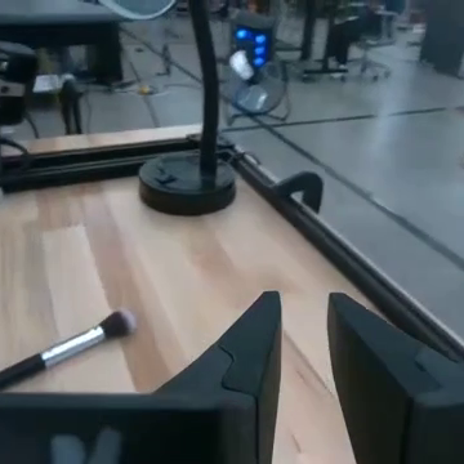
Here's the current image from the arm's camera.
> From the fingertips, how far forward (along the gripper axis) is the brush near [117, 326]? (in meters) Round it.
0.20 meters
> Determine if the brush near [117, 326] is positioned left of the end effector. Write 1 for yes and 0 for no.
1
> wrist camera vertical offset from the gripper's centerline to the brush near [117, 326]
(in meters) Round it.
0.14 meters down
